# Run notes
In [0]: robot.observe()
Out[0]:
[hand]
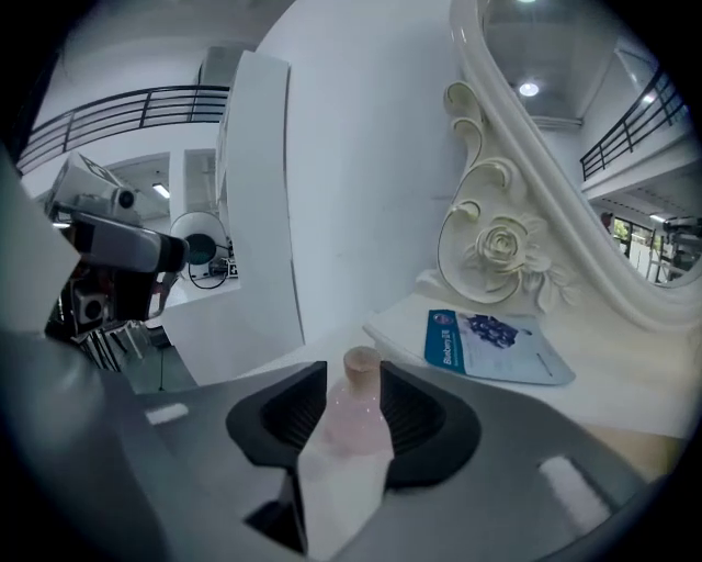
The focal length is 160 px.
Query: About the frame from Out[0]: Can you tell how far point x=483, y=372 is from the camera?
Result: 10.5 cm
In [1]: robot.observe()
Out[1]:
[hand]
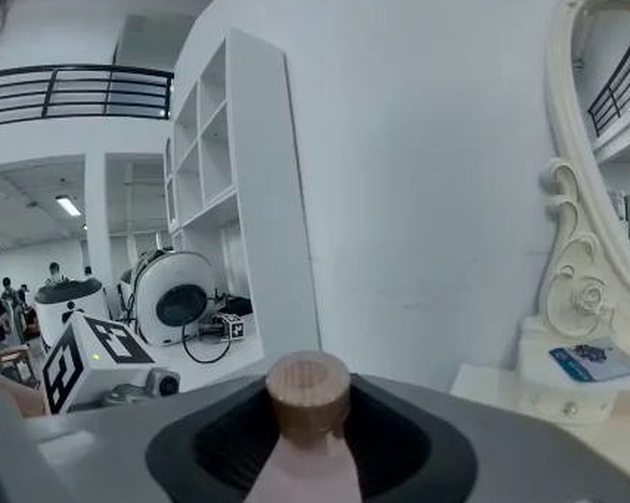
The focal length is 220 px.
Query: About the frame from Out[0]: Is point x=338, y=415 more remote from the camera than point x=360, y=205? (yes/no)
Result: no
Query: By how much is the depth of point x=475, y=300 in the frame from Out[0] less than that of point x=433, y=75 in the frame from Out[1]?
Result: 22.3 cm
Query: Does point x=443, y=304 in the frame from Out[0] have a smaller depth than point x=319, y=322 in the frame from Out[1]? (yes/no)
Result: yes
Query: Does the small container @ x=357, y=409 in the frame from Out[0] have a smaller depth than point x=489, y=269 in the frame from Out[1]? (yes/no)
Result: yes
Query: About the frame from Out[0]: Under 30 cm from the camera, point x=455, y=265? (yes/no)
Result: yes
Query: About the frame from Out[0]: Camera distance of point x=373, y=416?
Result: 16.1 cm
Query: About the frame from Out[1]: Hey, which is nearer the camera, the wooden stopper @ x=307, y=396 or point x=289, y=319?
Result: the wooden stopper @ x=307, y=396
